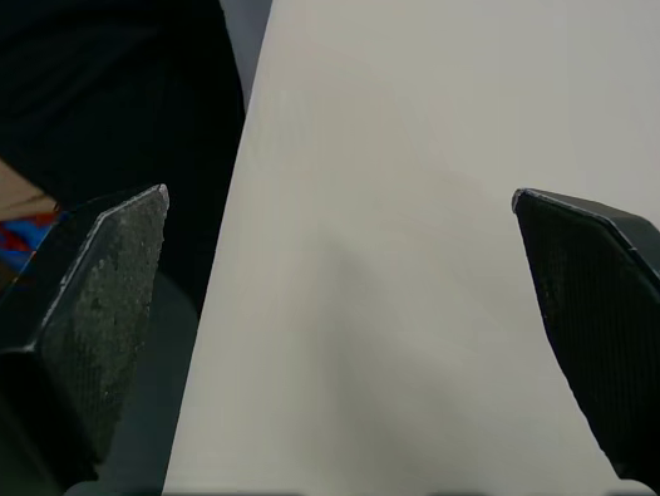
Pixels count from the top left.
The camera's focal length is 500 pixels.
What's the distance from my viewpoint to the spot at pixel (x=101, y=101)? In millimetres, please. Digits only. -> 382
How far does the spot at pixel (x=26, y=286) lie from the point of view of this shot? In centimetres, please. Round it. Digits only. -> 6
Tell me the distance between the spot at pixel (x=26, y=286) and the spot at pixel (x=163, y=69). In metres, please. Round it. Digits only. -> 0.40
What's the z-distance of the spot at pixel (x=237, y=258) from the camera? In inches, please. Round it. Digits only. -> 7
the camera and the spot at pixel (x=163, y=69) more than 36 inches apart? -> nope
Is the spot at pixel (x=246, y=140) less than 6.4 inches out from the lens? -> nope
